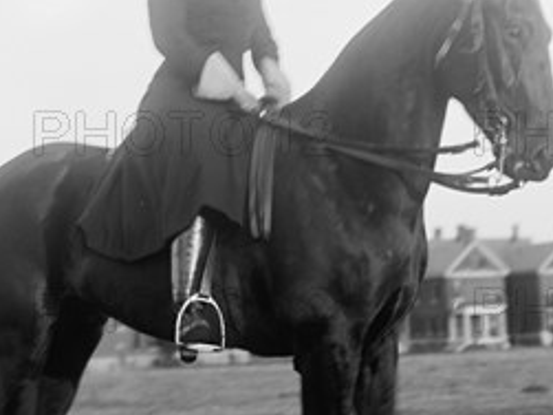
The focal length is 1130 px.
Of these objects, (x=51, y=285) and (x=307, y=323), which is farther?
(x=51, y=285)

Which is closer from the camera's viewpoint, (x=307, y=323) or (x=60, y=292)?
(x=307, y=323)

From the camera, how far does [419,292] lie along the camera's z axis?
5.21 meters

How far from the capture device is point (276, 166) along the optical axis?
4.65 m

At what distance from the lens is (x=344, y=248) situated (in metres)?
4.50

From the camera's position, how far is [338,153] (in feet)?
15.1

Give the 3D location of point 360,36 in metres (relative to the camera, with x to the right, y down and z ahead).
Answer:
(0.34, -0.70, 4.66)

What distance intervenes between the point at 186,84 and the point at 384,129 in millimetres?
879

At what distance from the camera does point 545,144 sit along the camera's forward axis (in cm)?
418

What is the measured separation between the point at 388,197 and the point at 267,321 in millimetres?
711

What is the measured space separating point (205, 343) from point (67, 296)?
0.88 metres

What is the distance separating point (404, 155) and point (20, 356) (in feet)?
6.79

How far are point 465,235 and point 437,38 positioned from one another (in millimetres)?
1194

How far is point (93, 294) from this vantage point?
203 inches

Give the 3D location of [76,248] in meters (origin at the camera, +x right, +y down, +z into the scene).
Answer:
(-0.92, 0.19, 5.18)

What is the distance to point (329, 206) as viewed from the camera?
15.0 feet

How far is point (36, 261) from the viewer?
5273mm

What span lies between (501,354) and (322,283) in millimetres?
1708

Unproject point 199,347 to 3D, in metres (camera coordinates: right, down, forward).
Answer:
(-0.33, 0.60, 4.81)

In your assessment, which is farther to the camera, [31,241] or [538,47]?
[31,241]

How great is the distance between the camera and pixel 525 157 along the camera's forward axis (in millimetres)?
4201
